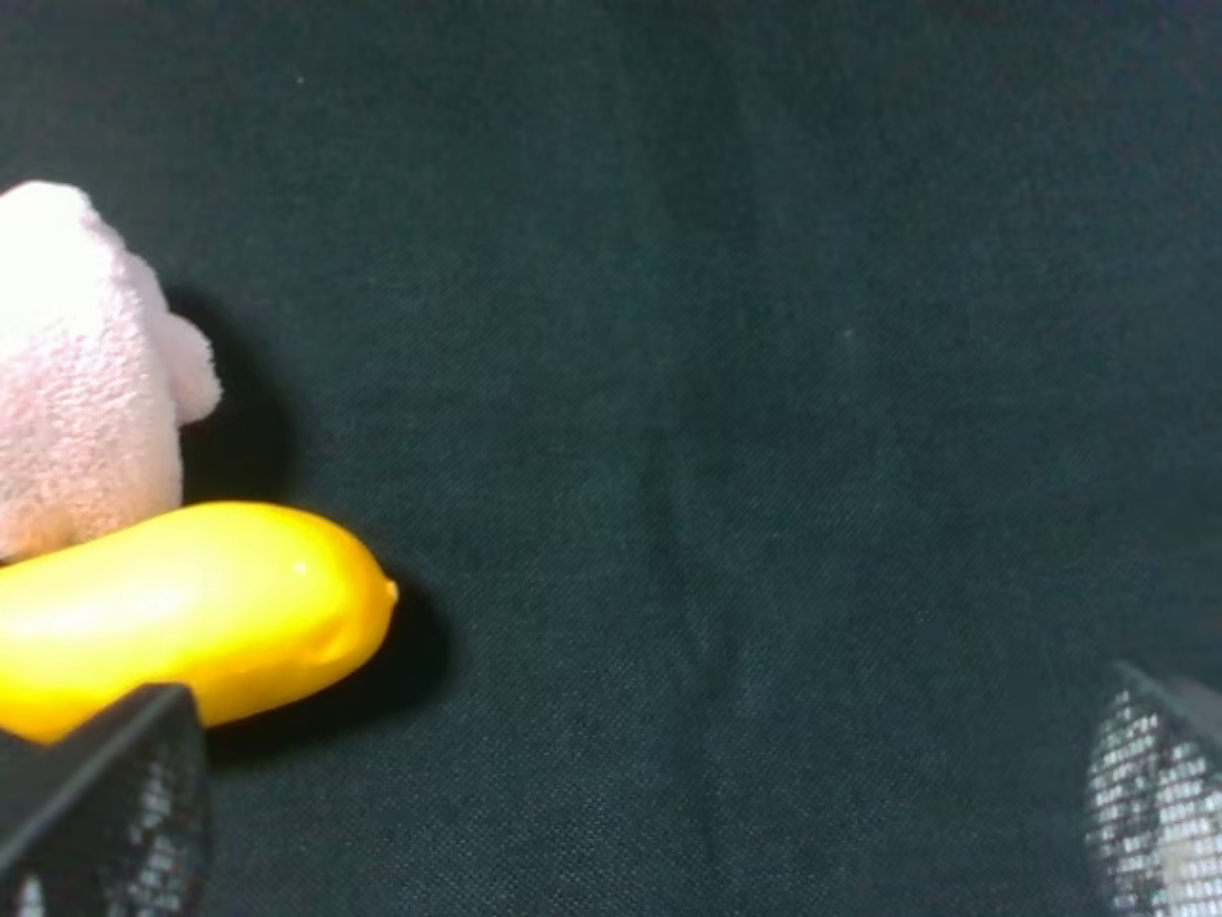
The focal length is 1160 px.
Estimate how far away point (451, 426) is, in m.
0.400
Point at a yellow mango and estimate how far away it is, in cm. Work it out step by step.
Location: (252, 602)
Edge pixels: (183, 508), (205, 725)
Span in pixels = √((205 - 183)² + (725 - 508)²) = 218 px
Real span ≈ 6.1 cm
Depth = focal length · real span / span in pixels = 1160 · 6.1 / 218 = 32.5 cm
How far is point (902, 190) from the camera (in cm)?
46.3
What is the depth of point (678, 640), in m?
0.376
